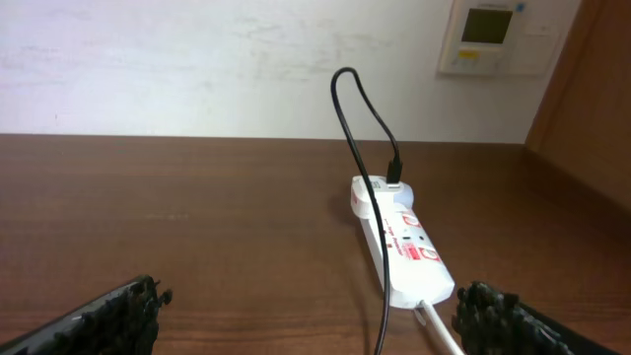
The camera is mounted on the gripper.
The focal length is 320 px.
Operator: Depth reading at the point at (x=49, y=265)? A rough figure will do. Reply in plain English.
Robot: The distance from the camera to the point at (x=49, y=265) is 0.31 m.
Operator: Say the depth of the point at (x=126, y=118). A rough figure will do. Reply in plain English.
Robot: Measured from the camera, the point at (x=126, y=118) is 0.58 m away.
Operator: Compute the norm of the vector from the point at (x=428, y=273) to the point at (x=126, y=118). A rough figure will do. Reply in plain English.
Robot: From the point at (x=428, y=273) to the point at (x=126, y=118) it is 0.56 m.
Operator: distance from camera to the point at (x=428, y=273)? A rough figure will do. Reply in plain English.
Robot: The depth of the point at (x=428, y=273) is 0.30 m.
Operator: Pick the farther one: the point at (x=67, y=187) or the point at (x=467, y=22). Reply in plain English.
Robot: Measured from the camera, the farther of the point at (x=67, y=187) and the point at (x=467, y=22) is the point at (x=467, y=22).
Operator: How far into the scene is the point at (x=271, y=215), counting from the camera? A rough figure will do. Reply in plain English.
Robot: The camera is separated from the point at (x=271, y=215) by 0.41 m.
